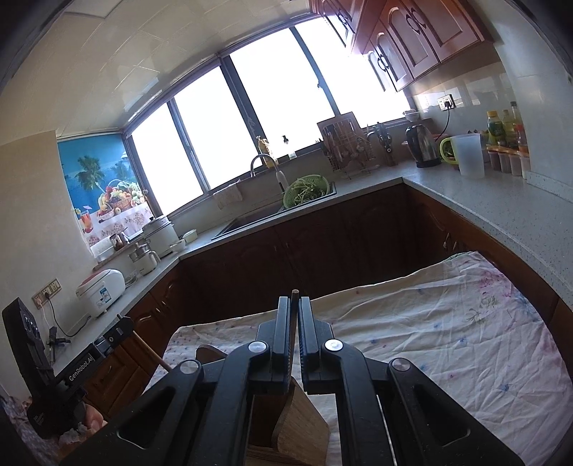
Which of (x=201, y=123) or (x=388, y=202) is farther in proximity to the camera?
(x=201, y=123)

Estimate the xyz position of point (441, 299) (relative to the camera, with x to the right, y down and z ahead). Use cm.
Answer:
(26.2, 9.3, 31.2)

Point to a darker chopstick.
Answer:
(293,341)

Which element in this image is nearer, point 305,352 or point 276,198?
point 305,352

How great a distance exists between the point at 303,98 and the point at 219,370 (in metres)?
1.861

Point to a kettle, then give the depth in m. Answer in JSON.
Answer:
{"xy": [423, 148], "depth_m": 0.900}

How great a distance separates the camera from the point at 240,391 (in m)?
0.055

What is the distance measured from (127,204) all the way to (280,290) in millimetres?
1688

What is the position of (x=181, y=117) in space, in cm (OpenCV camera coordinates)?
(-104.8, -122.0, 165.1)

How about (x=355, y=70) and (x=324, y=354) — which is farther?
(x=355, y=70)

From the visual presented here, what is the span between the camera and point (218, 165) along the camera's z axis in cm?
181.3

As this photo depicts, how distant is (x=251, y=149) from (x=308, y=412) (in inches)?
73.21

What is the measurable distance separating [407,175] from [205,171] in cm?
168.5

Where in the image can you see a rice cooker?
[102, 292]

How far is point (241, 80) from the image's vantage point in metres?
1.461

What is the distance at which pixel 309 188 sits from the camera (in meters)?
1.304

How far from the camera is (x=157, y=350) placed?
94.1 centimetres

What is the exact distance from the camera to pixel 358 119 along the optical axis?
145.7cm

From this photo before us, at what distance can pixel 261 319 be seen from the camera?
18.16 inches

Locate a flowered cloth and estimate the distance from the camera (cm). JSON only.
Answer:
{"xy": [448, 341], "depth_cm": 24.1}

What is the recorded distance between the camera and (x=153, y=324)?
988mm
